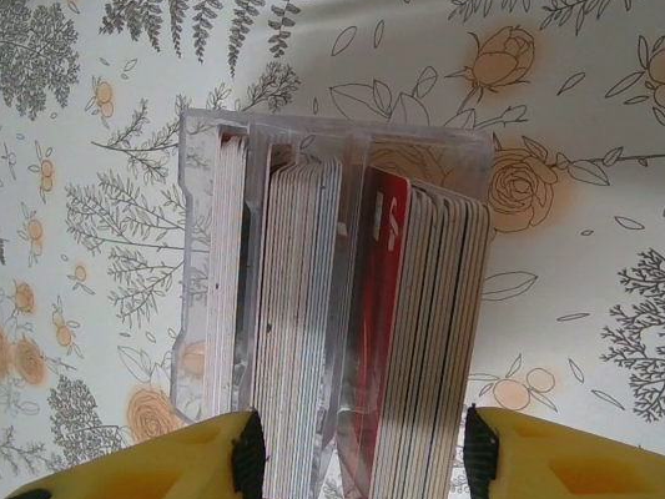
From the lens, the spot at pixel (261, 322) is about 4.6 inches away.
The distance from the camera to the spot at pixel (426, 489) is 3.6 inches.
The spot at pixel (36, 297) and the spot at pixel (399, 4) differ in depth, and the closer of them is the spot at pixel (399, 4).
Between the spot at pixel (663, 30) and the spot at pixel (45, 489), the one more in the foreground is the spot at pixel (45, 489).
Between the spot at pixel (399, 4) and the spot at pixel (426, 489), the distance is 5.6 inches.
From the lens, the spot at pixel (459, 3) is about 5.9 inches away.
